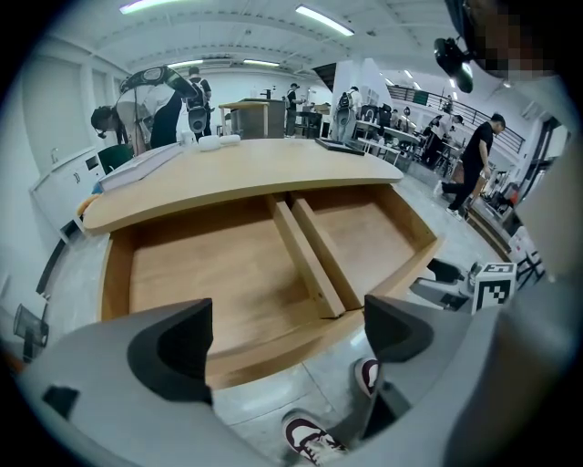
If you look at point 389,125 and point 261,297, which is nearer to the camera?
point 261,297

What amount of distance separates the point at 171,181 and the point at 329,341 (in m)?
0.339

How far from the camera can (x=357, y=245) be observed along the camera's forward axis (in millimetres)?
286

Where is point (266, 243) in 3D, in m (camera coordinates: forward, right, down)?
(0.255, -0.045, 0.022)

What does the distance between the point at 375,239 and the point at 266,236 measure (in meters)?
0.258

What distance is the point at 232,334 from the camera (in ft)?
0.517

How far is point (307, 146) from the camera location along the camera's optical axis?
0.453m

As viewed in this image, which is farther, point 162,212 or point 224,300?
point 224,300

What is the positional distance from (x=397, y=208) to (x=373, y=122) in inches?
146.56

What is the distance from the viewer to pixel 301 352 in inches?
4.32

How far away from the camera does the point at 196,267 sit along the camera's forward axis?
0.678ft

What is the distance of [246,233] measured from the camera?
10.42 inches

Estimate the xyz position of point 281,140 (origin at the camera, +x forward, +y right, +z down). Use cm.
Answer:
(52.0, -3.6, -38.8)

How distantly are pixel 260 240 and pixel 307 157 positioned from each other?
240mm

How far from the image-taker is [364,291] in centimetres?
22.4

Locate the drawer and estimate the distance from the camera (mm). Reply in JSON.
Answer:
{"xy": [301, 264], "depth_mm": 203}

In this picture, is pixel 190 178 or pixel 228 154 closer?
pixel 190 178

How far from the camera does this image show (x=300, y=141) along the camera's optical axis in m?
0.525
